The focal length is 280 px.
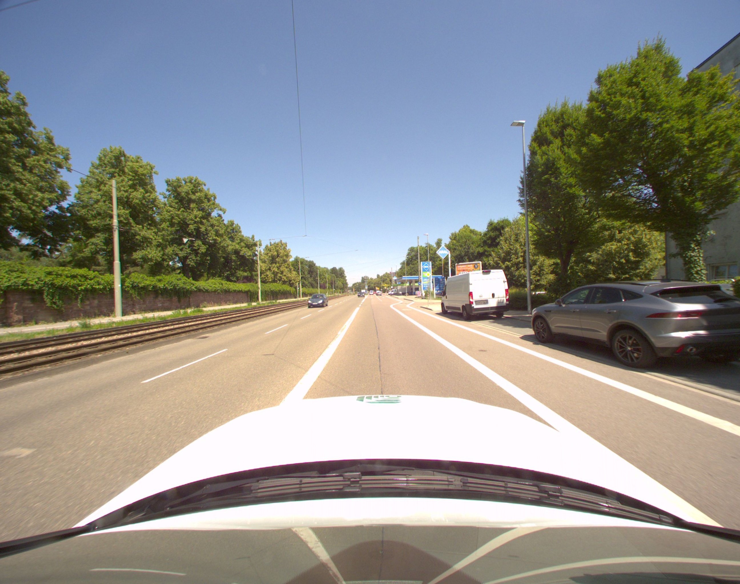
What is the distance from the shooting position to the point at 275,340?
9185 millimetres

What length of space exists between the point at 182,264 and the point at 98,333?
3413 centimetres

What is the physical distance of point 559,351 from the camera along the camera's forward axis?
21.7 feet

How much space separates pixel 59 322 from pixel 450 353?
2354 cm

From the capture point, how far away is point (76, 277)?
59.1ft

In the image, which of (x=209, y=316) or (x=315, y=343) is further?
(x=209, y=316)

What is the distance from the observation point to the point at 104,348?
336 inches

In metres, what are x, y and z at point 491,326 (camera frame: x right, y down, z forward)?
(4.87, 1.48, 11.61)

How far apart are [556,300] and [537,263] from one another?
77.6 ft

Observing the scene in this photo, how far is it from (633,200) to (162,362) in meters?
14.7

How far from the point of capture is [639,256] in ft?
76.3

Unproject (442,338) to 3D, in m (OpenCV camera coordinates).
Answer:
(2.07, 1.49, 8.59)

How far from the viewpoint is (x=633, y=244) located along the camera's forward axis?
2356 centimetres

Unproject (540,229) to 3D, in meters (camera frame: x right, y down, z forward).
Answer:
(9.46, -3.46, 15.80)

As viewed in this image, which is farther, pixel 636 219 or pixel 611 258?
pixel 611 258

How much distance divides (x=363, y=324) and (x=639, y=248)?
26301 mm

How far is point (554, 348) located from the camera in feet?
23.2

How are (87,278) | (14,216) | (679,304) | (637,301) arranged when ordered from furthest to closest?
(87,278), (14,216), (637,301), (679,304)

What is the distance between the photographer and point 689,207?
8.27 meters

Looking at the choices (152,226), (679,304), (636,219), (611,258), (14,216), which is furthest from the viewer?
(152,226)

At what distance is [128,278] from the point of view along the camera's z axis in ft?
73.1

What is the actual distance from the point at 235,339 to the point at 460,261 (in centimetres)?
3764

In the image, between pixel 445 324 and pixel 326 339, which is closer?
pixel 326 339
